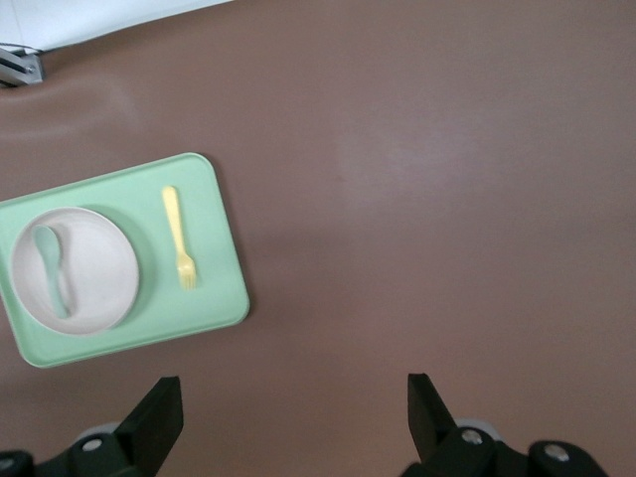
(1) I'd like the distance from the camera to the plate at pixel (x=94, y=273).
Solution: 59.2 cm
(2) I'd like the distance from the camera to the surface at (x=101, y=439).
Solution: 10.6 cm
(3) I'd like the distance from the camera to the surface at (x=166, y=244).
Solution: 58.3 cm
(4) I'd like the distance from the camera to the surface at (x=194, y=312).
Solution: 59.1 cm
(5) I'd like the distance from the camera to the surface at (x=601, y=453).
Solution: 58.1 cm
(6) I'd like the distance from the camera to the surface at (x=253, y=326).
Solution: 59.1 cm
